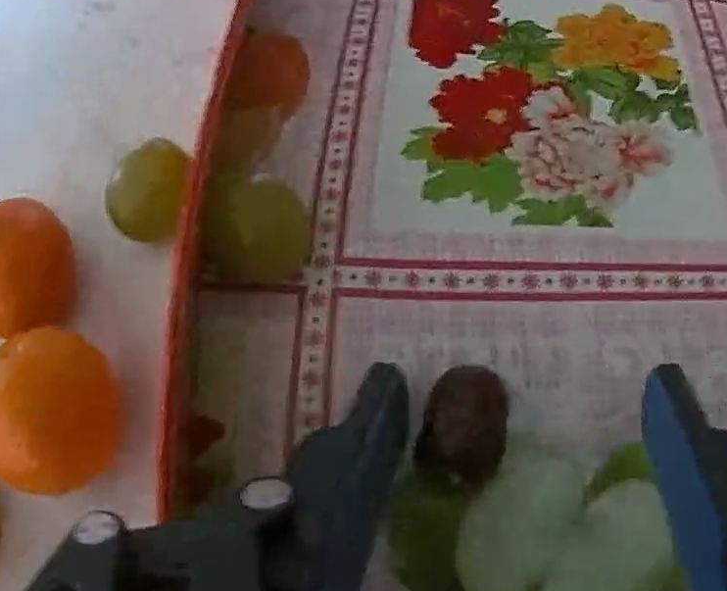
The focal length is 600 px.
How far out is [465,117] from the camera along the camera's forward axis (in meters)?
0.160

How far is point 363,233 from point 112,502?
89 millimetres

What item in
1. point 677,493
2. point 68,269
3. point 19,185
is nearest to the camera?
point 677,493

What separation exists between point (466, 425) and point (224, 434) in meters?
0.054

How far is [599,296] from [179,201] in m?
0.103

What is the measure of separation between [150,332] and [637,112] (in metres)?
0.147

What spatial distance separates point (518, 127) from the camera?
158 millimetres

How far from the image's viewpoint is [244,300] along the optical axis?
5.66 inches

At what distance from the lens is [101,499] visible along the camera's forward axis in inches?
4.86

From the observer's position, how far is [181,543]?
0.255 ft

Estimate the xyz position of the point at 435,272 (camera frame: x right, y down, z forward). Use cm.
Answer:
(1.7, -0.5, 14.3)

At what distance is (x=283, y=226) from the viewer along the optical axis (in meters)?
0.134

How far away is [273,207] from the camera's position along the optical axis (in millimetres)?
133

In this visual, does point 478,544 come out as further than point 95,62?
No

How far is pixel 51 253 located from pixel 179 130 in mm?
53

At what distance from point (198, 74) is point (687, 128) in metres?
0.149

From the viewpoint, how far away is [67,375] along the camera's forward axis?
109mm

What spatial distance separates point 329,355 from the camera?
137 millimetres

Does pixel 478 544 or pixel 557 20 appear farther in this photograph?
pixel 557 20

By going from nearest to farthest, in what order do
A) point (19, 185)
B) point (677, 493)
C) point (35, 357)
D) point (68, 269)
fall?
point (677, 493) → point (35, 357) → point (68, 269) → point (19, 185)

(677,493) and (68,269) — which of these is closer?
(677,493)

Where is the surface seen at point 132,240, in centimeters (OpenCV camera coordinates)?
(-6.1, -1.2, 14.9)

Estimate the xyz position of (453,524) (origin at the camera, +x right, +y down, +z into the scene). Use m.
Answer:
(0.017, 0.048, 0.120)
